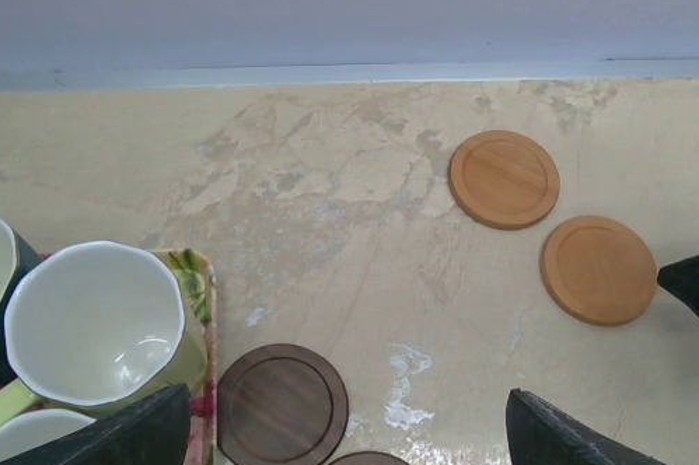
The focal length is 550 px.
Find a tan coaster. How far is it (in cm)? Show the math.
Location: (503, 174)
Edges: (450, 179), (559, 179)
Apparent span = 559 − 450 = 109 px
True span ≈ 9.0 cm
Distance from the camera = focal length × true span ÷ apparent span = 550 × 9.0 ÷ 109 = 45.4 cm
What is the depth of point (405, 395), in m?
0.38
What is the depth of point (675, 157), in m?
0.47
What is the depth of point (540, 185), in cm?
43.7
